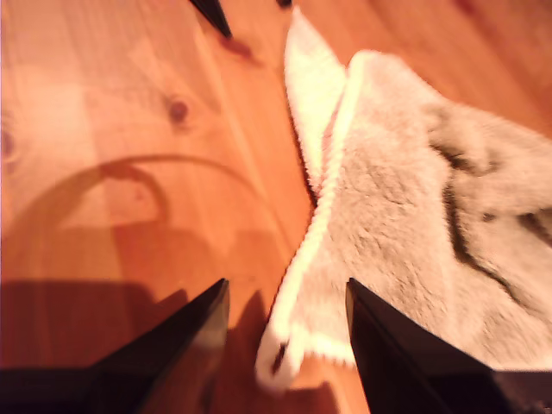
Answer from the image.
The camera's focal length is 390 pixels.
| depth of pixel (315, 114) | 28.5 centimeters |
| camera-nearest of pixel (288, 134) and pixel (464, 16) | pixel (288, 134) |
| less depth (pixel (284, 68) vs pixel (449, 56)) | pixel (284, 68) |
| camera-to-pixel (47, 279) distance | 19.1 centimeters |
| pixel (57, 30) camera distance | 26.2 centimeters |
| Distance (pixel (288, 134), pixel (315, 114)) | 2.5 centimeters |
